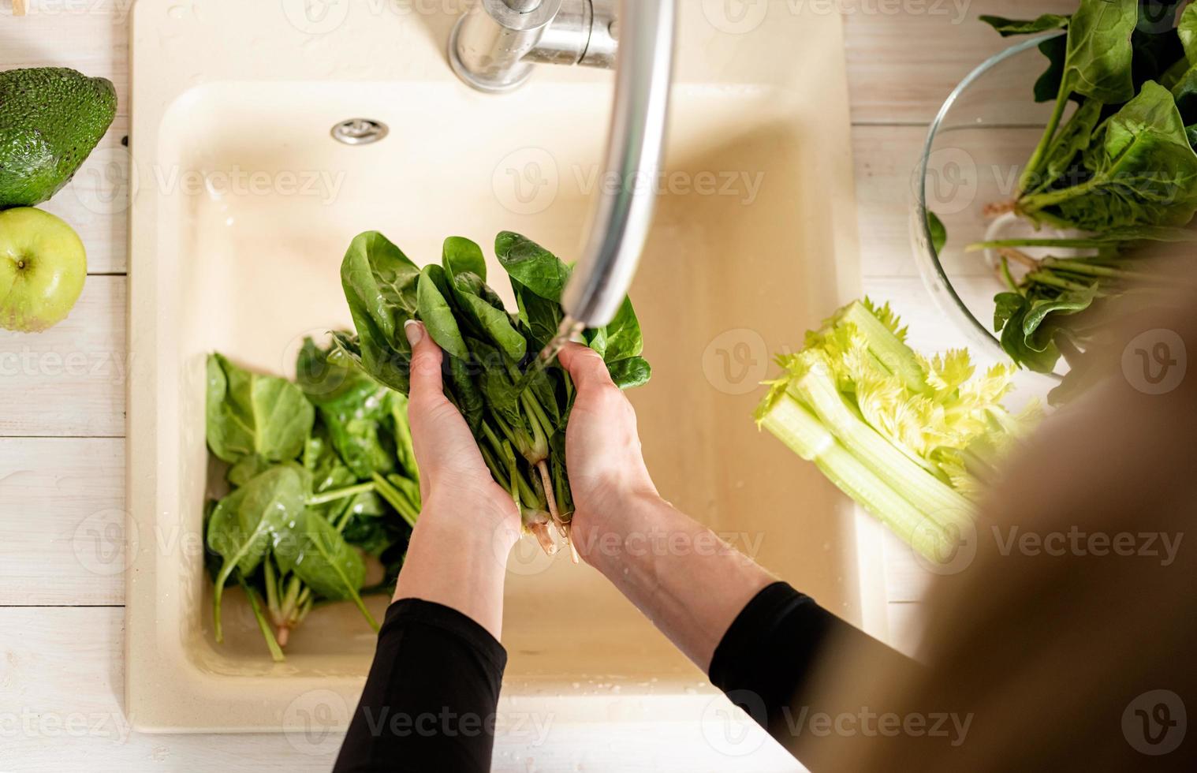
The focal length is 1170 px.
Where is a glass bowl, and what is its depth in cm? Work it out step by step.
Position in the image: (977, 183)
Endpoints: (958, 326), (1003, 51)
Span in the image = √((1003 − 958)² + (326 − 51)²) = 279 px
Real span ≈ 17.1 cm
Distance = focal length × real span / span in the image = 1170 × 17.1 / 279 = 71.7 cm
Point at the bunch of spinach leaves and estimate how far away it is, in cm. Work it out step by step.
Position in the image: (486, 354)
Endpoints: (362, 235), (572, 505)
Span in the image = √((572 − 362)² + (505 − 235)²) = 342 px
Real span ≈ 17.9 cm
Distance = focal length × real span / span in the image = 1170 × 17.9 / 342 = 61.2 cm
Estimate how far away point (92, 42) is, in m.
0.678
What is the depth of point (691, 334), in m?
0.779
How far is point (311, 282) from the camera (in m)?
0.755
